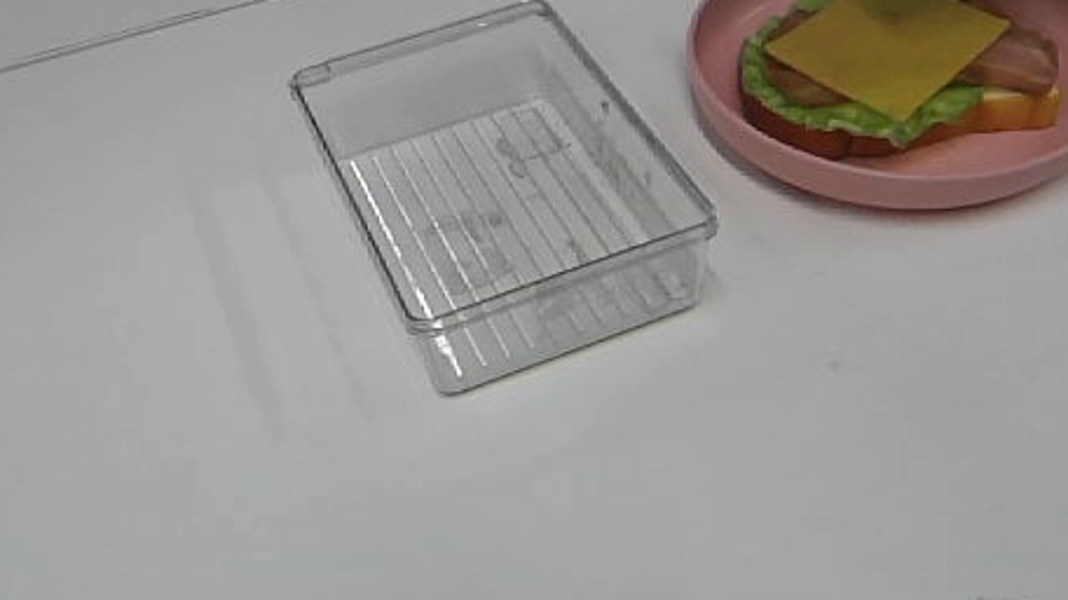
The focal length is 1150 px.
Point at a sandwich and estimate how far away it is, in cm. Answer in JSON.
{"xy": [877, 66], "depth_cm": 54.7}
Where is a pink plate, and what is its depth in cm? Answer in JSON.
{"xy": [970, 169], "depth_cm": 53.9}
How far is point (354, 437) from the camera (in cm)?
46.6
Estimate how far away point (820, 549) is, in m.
0.417
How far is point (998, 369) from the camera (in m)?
0.467
